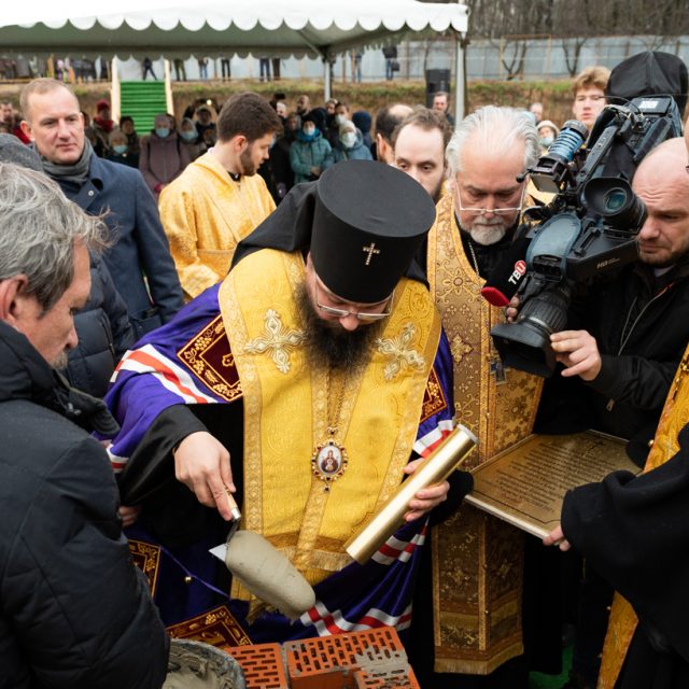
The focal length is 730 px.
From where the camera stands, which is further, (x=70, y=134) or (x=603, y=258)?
(x=70, y=134)

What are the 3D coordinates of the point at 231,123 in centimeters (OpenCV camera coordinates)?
(-74, -146, 477)

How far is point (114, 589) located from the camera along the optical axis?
52.6 inches

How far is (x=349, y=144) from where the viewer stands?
10547 mm

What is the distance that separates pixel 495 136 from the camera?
8.14ft

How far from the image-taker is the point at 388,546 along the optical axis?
236 cm

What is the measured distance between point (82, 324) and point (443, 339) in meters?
1.44

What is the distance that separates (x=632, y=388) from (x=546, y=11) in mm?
31465

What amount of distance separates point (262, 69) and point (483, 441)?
25.9 metres

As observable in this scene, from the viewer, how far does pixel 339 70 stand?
103 ft

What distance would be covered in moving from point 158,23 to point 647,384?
7.09 metres

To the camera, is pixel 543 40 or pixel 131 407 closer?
pixel 131 407

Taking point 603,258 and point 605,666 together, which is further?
point 605,666

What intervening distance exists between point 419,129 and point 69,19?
520cm

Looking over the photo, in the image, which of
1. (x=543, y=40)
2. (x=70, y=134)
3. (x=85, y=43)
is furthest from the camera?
(x=543, y=40)

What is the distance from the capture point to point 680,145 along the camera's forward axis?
2.17 meters

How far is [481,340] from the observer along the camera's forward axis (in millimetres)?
2643

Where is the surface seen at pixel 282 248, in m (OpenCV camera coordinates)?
(-0.20, -0.31, 2.31)

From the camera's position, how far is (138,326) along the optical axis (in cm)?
421

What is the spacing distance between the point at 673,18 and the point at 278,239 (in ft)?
90.4

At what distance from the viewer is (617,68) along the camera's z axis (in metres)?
3.53

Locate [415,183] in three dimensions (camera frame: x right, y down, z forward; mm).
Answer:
(210, -478, 2156)

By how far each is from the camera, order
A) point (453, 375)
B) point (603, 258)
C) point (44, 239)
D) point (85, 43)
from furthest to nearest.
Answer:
point (85, 43), point (453, 375), point (603, 258), point (44, 239)
